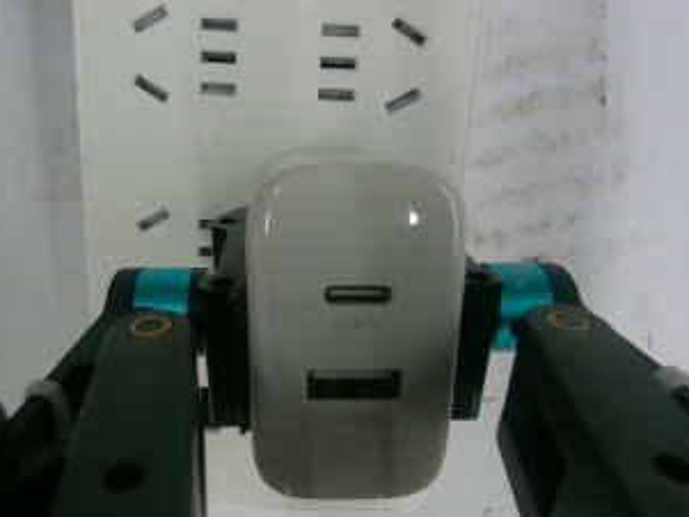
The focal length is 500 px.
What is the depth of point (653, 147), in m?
0.135
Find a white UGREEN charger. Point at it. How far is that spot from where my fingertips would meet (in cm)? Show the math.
Where the fingertips would meet: pixel (329, 303), depth ~ 11.2 cm
White UGREEN charger: pixel (355, 223), depth ~ 5.7 cm
Ahead = object depth - fingertip depth = 5.7 - 11.2 = -5.5 cm
Right of the fingertips ~ -0.1 cm
Down from the fingertips ~ -1.2 cm
Total distance = sqrt(ahead**2 + right**2 + down**2) = sqrt((-5.5)**2 + (-0.1)**2 + (-1.2)**2) = 5.6 cm
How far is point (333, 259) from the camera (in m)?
0.058
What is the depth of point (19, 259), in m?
0.147
